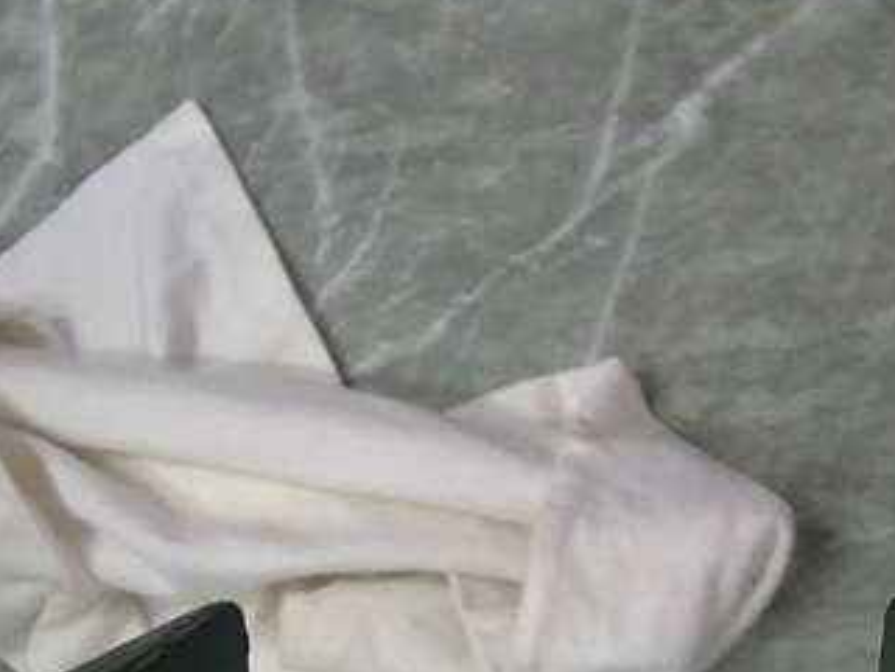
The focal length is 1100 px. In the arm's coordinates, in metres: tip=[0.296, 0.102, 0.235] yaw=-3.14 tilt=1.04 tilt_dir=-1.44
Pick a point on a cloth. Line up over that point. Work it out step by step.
Cloth: pixel (90, 446)
Where the gripper would land: (721, 650)
Offset right in the image ≈ -0.219 m
Offset up in the image ≈ 0.071 m
Image right, in the arm's axes = (cos(yaw), sin(yaw)) = (cos(-3.14), sin(-3.14)) = (-1.000, -0.002)
Image up, in the arm's axes = (-sin(yaw), cos(yaw)) = (0.002, -1.000)
Move = offset right × image right + offset up × image up = -0.219 × (-1.000, -0.002) + 0.071 × (0.002, -1.000) = (0.219, -0.071) m
Goal = tip + move = (0.296, 0.102) + (0.219, -0.071) = (0.515, 0.031) m
Length of the move = √(0.219² + (-0.071)²) = 0.230 m
Already lined up (within 0.02 m)? 0.230 ≥ 0.02, so no
